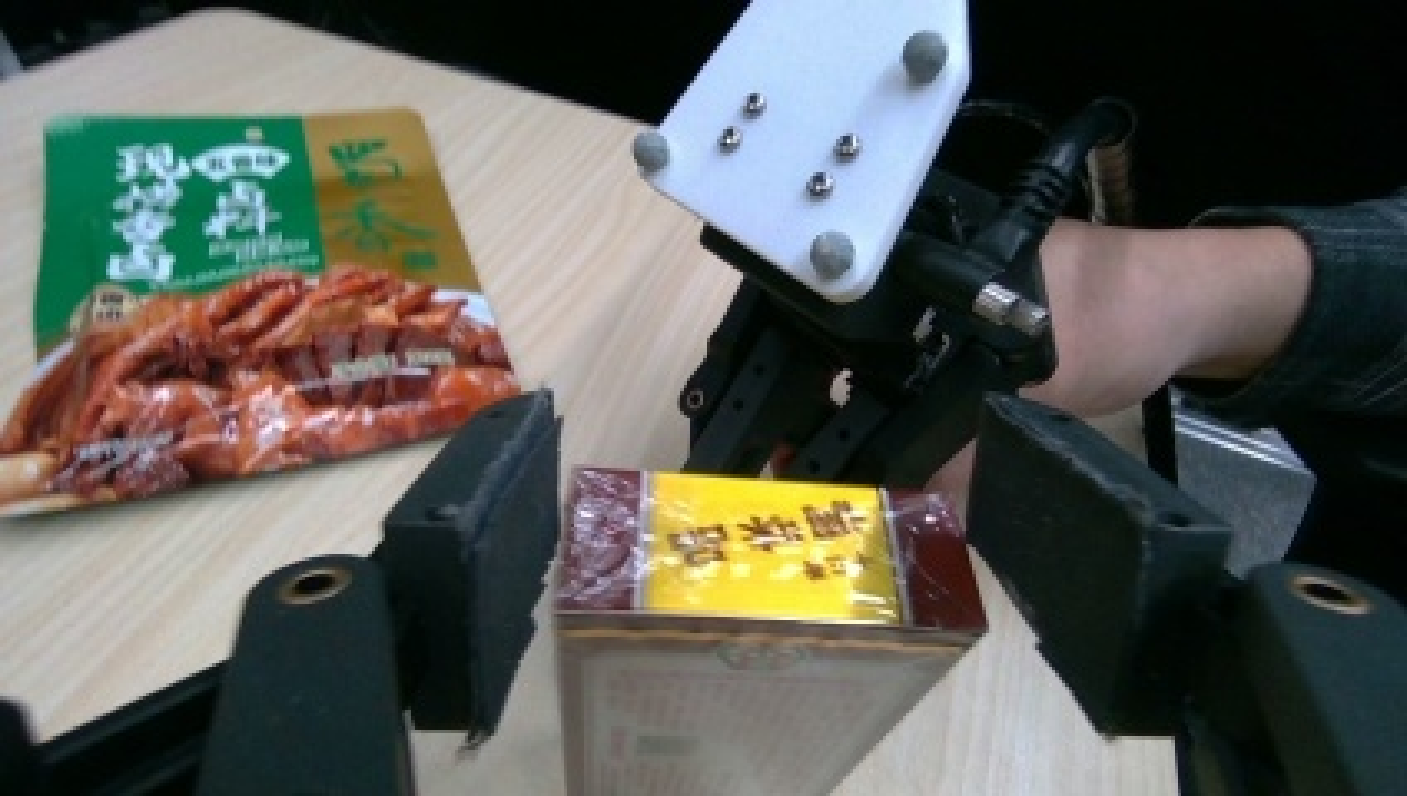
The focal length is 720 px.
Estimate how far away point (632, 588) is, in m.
0.082
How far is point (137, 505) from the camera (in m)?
0.224
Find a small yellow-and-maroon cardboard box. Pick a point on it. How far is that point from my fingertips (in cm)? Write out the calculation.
Where the fingertips would meet: pixel (765, 446), depth ~ 11.4 cm
Small yellow-and-maroon cardboard box: pixel (768, 605), depth ~ 8.2 cm
Ahead = object depth - fingertip depth = 8.2 - 11.4 = -3.2 cm
Right of the fingertips ~ -0.2 cm
Down from the fingertips ~ 1.6 cm
Total distance = sqrt(ahead**2 + right**2 + down**2) = sqrt((-3.2)**2 + (-0.2)**2 + 1.6**2) = 3.6 cm
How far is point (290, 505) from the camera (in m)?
0.231
